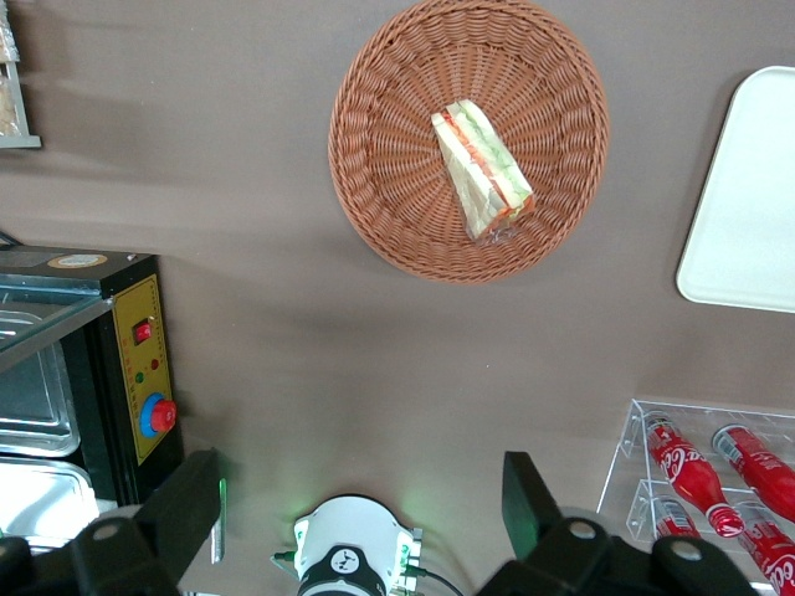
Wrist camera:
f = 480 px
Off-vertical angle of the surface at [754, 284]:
89°
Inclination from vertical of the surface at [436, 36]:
33°
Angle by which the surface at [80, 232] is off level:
0°
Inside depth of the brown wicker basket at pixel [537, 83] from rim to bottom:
46 mm
